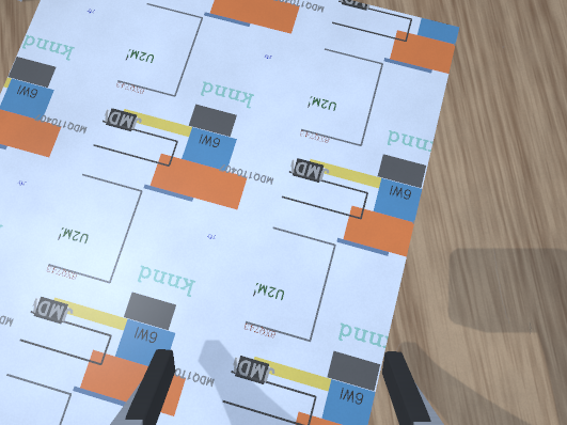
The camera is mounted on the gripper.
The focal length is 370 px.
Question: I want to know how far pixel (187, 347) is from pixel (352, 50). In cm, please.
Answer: 16.3 centimeters.

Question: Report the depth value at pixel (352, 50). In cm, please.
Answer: 18.8 centimeters.

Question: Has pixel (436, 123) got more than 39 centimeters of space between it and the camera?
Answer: No.

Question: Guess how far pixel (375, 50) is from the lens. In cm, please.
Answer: 18.8 centimeters.

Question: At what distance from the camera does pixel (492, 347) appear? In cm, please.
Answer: 16.1 centimeters.

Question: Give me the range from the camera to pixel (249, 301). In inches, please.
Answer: 6.4 inches.

